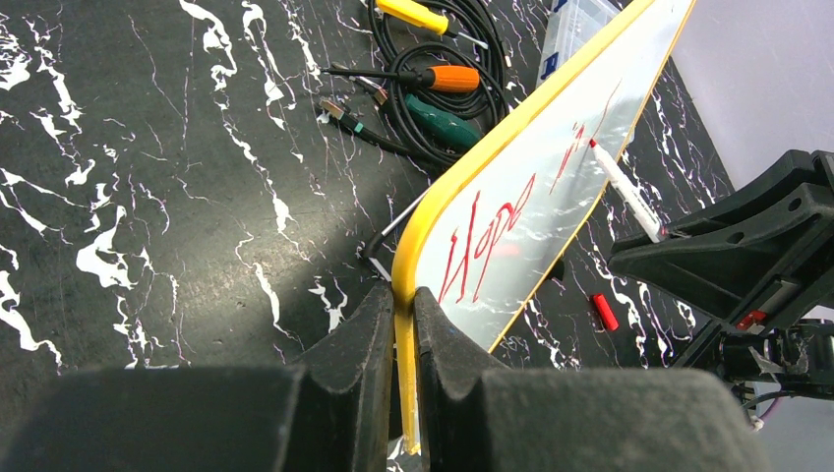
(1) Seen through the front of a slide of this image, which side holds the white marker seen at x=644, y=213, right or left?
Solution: Right
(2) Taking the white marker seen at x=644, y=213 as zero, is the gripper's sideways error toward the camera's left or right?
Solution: Left
